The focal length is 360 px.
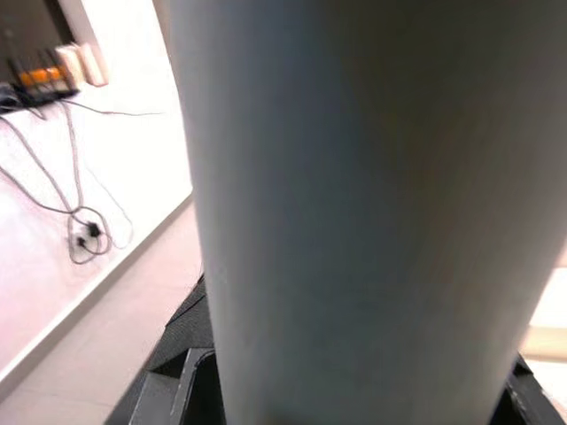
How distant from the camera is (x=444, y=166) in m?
0.043

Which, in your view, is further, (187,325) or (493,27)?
(187,325)

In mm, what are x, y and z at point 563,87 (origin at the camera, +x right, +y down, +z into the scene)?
(33, -14, 42)

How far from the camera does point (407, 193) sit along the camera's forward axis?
44 mm

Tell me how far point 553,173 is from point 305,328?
0.129 ft

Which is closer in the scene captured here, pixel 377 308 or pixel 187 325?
pixel 377 308

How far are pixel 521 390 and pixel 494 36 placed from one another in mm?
59

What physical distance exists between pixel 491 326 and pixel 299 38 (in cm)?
4.9

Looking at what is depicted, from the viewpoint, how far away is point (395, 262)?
0.047 meters

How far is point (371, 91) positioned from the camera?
0.041 meters

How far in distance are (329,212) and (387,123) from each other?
0.042 ft

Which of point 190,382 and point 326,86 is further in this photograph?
point 190,382

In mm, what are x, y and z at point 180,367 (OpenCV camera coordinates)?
(-19, 29, 65)

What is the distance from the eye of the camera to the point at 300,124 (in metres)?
0.043

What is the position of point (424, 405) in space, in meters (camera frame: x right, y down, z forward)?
(0.024, 0.033, 0.060)

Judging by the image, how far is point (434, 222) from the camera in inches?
1.77

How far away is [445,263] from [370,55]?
28 mm

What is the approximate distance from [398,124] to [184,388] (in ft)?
0.179

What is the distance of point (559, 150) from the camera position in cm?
4.4

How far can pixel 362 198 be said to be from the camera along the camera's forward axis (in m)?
0.044

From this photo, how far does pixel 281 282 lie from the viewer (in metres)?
0.052
